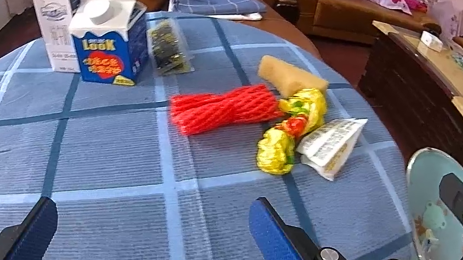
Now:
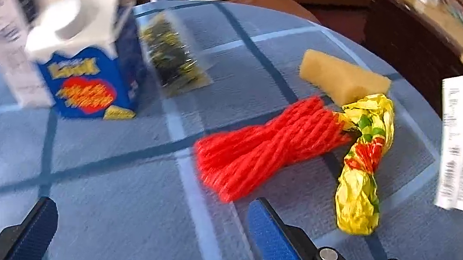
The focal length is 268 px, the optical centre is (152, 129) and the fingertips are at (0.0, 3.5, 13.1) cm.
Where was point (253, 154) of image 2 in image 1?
[206, 108]
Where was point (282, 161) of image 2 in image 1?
[226, 117]
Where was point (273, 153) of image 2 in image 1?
[220, 110]
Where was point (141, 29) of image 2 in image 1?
[150, 30]
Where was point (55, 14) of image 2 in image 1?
[92, 7]
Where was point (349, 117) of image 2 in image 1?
[289, 103]
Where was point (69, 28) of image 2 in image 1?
[101, 17]
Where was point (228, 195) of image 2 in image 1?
[185, 132]
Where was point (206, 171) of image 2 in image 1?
[172, 114]
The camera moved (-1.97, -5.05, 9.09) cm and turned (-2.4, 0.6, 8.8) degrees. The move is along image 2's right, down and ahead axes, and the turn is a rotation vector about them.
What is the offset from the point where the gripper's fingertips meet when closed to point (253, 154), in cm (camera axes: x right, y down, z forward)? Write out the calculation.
Match in image 1: (206, 108)
Lens distortion: small
Without the rotation = (206, 108) rotated by (2.4, -0.6, -8.8) degrees = (199, 89)
Disparity in y = 89 - 154 = -65 px
Pixels from centre = 89 - 129 = -40 px
Depth = (focal length · move down - pixels from centre · move ahead) / disparity = (268 · (-5.05) - (-40) · 9.09) / (-65) = (-1353.4 - (-363.6)) / (-65) = -989.8 / (-65) = 15.2 cm
Right of the camera ≈ 6.1 cm
Down from the camera ≈ 1.5 cm
From the fingertips = (right, down, depth) - fingertips = (6.1, 1.5, 15.2) - (0.0, 3.5, 13.1) = (6.1, -2.0, 2.1) cm
Is that point where the fingertips would close? no
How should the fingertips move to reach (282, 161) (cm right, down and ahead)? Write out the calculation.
Match in image 1: (226, 117)
Lens distortion: noticeable, but triangulation still works here
Without the rotation = (226, 117) rotated by (2.4, -0.6, -8.8) degrees = (220, 95)
Disparity in y = 95 - 161 = -66 px
Pixels from centre = 95 - 129 = -34 px
Depth = (focal length · move down - pixels from centre · move ahead) / disparity = (268 · (-5.05) - (-34) · 9.09) / (-66) = (-1353.4 - (-309.06)) / (-66) = -1044.34 / (-66) = 15.8 cm
Right of the camera ≈ 8.4 cm
Down from the camera ≈ 2.1 cm
From the fingertips = (right, down, depth) - fingertips = (8.4, 2.1, 15.8) - (0.0, 3.5, 13.1) = (8.4, -1.4, 2.7) cm
Is that point where the fingertips would close? no
